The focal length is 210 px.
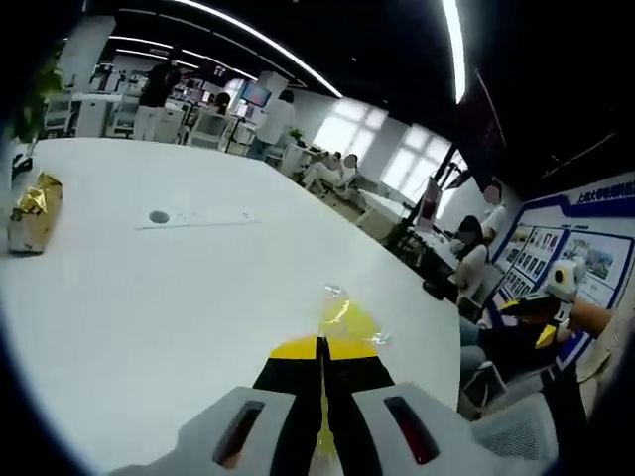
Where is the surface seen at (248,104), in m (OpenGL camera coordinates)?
(-1.277, 2.329, -2.965)

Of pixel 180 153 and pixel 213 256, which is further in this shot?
pixel 180 153

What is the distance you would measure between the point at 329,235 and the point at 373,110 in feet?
17.278

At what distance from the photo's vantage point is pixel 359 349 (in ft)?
0.276

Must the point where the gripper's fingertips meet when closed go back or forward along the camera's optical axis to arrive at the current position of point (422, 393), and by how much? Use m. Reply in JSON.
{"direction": "back", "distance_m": 0.076}

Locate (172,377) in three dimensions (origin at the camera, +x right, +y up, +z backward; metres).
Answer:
(-0.140, -0.130, -0.125)

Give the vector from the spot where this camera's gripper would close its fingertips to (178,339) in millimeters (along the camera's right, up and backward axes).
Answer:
(-148, -56, -39)

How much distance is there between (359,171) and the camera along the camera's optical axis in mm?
4897

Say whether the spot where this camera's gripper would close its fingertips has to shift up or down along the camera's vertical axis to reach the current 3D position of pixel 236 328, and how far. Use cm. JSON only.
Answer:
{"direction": "down", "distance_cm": 5.8}

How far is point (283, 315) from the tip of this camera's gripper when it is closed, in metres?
0.171

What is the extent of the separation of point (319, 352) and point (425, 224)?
96.5cm

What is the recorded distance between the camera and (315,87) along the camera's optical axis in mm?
5130

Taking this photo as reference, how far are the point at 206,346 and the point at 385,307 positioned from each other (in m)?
0.359

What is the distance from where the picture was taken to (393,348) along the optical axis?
0.316 meters

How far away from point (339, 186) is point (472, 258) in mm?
3063

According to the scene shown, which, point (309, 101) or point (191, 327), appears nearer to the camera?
point (191, 327)

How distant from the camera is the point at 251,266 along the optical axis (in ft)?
1.098

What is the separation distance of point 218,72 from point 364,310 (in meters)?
3.583

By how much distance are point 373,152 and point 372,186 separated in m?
0.904

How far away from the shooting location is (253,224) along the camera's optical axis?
0.455 meters

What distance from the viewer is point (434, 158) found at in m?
4.071

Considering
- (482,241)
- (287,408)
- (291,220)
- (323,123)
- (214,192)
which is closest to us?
(287,408)

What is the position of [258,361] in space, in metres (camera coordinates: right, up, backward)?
(-0.070, -0.137, -0.197)

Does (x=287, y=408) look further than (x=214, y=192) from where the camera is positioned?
No

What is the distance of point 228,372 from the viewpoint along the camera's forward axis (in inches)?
6.56

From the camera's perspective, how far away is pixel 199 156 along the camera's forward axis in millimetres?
691

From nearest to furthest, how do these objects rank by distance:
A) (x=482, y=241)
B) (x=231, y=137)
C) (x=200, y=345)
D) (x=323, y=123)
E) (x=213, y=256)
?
(x=200, y=345) → (x=213, y=256) → (x=482, y=241) → (x=231, y=137) → (x=323, y=123)
